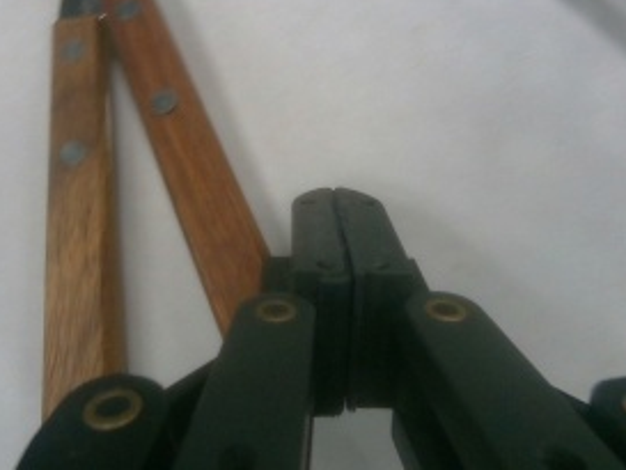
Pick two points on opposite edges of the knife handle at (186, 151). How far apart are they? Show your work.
True size ≈ 1.2 cm
Opposite edges: (159, 162), (217, 140)
Size in the image = sqrt((217 - 159)^2 + (162 - 140)^2) = 62 px
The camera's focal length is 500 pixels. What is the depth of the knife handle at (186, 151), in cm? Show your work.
Depth = focal length * true size / size in the image = 500 * 1.2 / 62 = 9.7 cm
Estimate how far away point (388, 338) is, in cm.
7.4
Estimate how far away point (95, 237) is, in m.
0.099
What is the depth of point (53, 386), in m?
0.086
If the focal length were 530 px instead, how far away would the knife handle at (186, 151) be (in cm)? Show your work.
Depth = focal length * true size / size in the image = 530 * 1.2 / 62 = 10.3 cm
